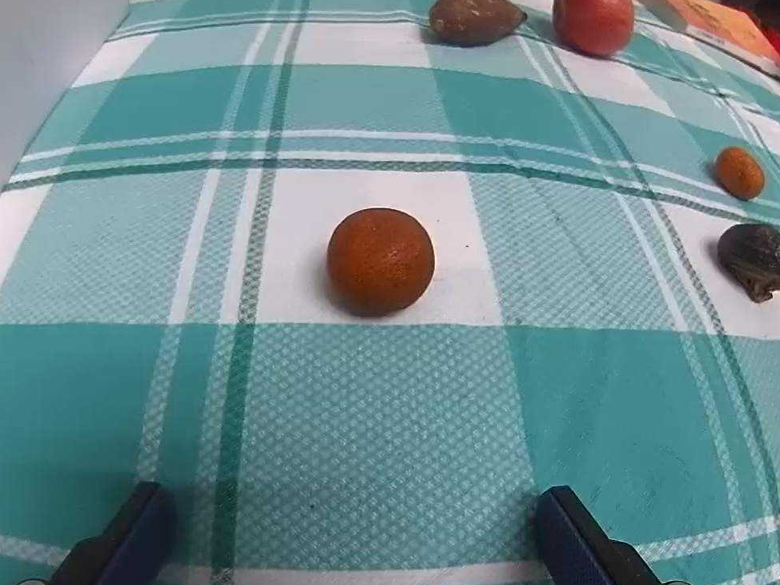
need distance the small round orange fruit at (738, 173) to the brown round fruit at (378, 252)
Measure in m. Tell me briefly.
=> Just about 0.228 m.
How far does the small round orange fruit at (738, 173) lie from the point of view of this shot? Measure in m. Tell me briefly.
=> Somewhere near 0.197 m.
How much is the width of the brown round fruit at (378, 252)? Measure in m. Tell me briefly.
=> 0.030 m or so.
